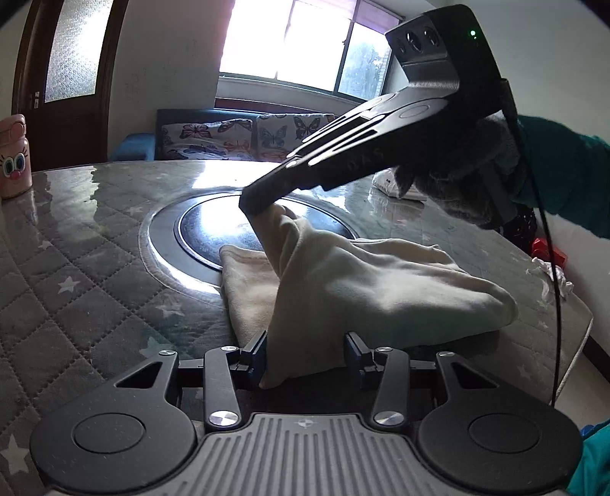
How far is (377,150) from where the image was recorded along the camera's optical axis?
0.124 meters

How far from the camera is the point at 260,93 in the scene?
2.257 m

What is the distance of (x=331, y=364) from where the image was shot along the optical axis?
0.534 feet

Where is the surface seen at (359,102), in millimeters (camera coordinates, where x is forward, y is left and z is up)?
(2801, -605, 1897)

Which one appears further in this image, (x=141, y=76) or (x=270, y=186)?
(x=141, y=76)

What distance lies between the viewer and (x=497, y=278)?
0.371 metres

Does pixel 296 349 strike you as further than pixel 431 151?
Yes

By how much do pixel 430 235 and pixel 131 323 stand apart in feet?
1.468

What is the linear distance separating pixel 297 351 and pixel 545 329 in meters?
0.354

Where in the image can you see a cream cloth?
[381, 290]

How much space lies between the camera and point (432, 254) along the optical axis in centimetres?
30.4

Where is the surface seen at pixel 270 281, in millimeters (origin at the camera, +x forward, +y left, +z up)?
(235, 30, -11)

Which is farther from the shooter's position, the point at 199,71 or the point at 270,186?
the point at 199,71

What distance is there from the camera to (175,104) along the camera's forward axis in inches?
60.61

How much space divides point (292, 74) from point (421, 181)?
115.66 inches

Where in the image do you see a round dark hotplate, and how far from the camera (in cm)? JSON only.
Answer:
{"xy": [214, 229], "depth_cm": 32.1}

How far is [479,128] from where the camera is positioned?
0.141m

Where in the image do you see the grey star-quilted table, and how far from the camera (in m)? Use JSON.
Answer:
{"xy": [69, 267], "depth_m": 0.199}

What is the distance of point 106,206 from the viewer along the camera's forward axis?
31.3cm

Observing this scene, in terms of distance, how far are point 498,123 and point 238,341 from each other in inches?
8.98
